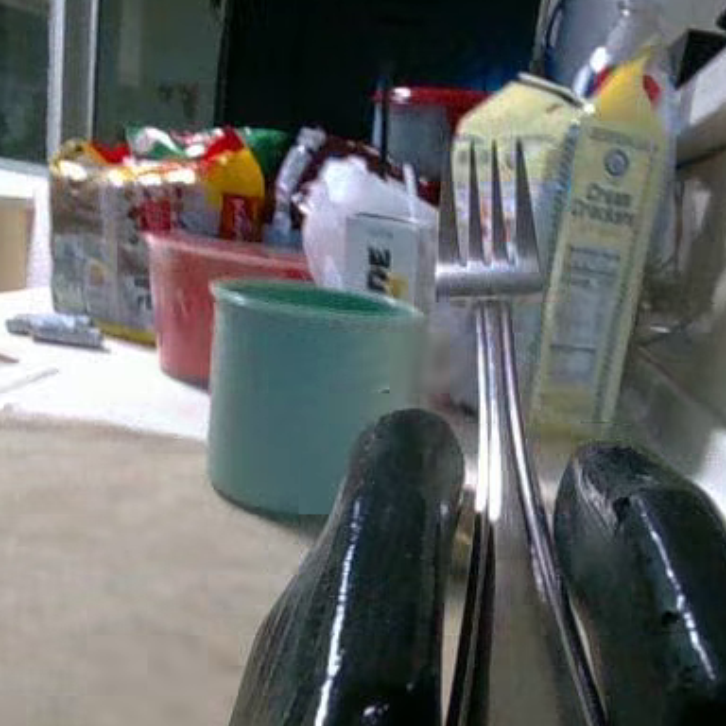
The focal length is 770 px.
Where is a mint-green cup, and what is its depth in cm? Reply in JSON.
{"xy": [312, 362], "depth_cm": 25.7}
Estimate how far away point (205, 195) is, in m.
0.500
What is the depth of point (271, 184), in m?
0.537
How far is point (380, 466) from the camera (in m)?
0.083
